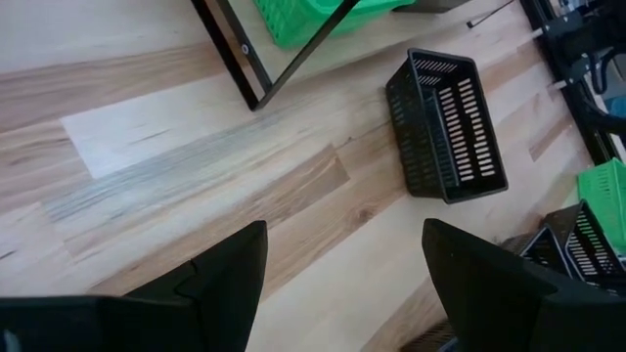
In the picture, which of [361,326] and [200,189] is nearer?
[200,189]

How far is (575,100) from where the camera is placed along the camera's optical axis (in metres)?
0.614

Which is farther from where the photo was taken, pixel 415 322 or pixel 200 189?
pixel 415 322

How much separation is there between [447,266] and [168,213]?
0.634ft

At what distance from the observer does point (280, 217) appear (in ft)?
0.869

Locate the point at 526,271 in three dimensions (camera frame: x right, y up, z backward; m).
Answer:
(0.045, -0.020, -0.068)

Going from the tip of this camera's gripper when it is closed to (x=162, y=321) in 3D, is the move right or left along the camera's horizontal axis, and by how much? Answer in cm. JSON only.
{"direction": "left", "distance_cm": 3.3}

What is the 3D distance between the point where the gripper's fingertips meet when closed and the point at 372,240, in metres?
0.208

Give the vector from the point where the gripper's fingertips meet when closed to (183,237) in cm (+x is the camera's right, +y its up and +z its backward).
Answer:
(-10.4, -2.2, -11.4)

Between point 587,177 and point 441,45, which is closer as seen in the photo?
point 441,45

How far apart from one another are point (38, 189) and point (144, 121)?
7.4 cm

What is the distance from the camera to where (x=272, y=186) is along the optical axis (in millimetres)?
266

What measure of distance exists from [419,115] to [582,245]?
0.374 meters

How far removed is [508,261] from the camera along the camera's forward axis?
73 millimetres

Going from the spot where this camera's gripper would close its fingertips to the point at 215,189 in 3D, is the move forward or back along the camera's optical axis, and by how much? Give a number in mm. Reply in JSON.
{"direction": "forward", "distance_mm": 133}

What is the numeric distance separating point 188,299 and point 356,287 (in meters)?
0.252

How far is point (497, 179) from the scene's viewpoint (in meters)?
0.353

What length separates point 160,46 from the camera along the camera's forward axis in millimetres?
241

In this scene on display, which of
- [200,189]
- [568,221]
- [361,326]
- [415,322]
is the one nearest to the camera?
[200,189]

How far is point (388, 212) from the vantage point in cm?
32.7

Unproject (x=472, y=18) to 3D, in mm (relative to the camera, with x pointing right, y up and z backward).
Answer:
(234, 241, -469)

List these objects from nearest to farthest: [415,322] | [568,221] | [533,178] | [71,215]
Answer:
[71,215]
[415,322]
[568,221]
[533,178]

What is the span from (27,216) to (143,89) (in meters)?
0.107

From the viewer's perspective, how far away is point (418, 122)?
0.318 meters

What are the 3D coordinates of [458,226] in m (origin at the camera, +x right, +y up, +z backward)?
(0.171, -0.056, -0.379)

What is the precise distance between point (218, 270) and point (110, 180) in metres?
0.182

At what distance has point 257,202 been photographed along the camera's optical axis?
257 millimetres
